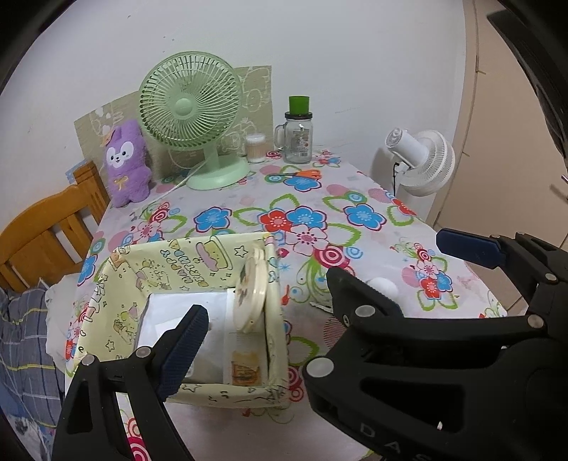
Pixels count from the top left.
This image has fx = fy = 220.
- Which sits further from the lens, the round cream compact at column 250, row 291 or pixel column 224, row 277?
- Between pixel column 224, row 277 and the round cream compact at column 250, row 291, the object deeper in the scene is pixel column 224, row 277.
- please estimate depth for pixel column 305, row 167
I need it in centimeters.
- In camera coordinates, pixel column 305, row 167 has a depth of 54.8 cm.
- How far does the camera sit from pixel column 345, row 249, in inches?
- The camera is separated from pixel column 345, row 249 by 13.1 in.
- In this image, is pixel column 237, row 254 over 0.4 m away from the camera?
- No.
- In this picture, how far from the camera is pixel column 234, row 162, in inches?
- Pixel column 234, row 162 has a depth from the camera of 21.2 in.
